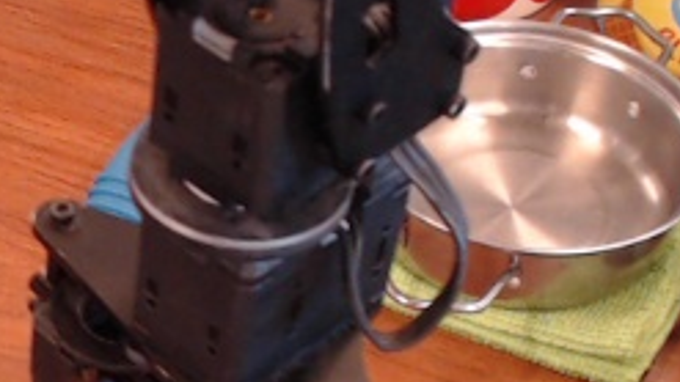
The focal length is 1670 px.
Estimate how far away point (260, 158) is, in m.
0.27
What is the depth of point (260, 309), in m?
0.30
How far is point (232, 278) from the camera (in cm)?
29.4
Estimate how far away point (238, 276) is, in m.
0.29
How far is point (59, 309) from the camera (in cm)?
35.1
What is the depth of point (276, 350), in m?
0.32
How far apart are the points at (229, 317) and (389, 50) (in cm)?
5.9
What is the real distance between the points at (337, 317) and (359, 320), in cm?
0.9
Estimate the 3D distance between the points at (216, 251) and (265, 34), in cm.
3.9
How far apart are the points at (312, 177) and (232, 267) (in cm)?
2.1
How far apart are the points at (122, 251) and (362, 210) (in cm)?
5.8
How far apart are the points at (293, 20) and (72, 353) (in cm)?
10.3
